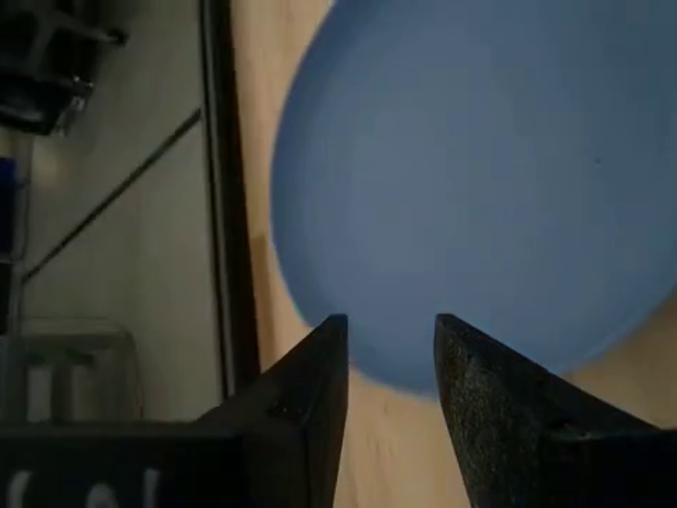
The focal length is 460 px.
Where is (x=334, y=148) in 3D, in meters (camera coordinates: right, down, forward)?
(-0.002, -0.055, 0.241)

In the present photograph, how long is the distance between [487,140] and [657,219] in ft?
0.229

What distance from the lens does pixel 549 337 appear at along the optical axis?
0.517ft

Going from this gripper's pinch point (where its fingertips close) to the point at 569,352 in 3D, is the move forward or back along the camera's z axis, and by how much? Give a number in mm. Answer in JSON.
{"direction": "forward", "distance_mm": 41}

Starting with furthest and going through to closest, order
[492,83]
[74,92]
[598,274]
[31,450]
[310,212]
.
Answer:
[74,92] > [310,212] > [492,83] > [598,274] > [31,450]

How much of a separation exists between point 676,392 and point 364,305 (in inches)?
4.91

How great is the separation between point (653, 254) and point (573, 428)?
10.8 centimetres

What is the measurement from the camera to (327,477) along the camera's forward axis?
7.6 cm

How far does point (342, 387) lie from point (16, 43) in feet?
14.268

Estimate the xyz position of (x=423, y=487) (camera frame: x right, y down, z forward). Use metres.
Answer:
(0.036, 0.098, 0.188)

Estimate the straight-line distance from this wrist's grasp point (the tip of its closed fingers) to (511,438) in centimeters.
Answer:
4.4

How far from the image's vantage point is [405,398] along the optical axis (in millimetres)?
199

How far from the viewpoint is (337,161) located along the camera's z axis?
239 millimetres

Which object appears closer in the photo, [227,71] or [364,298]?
[364,298]

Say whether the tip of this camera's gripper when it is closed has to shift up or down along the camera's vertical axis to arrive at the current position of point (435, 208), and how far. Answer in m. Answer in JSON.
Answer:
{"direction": "up", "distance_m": 0.040}

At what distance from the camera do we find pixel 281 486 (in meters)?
0.047

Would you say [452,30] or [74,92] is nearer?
[452,30]

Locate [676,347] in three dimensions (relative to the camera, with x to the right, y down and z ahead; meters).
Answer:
(0.106, 0.029, 0.137)

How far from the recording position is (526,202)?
0.169m

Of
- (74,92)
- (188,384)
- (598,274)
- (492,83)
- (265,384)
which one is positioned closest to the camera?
(265,384)

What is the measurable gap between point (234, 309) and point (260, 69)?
6.05 inches

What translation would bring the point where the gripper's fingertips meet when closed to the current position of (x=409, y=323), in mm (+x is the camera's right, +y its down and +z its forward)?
(16, 10, 90)

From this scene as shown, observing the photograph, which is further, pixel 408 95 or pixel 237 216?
pixel 237 216

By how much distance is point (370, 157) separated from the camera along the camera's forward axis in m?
0.224

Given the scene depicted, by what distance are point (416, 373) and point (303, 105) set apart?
0.156 meters

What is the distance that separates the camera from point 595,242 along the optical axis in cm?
15.1

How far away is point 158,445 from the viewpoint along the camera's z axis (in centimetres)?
3.5
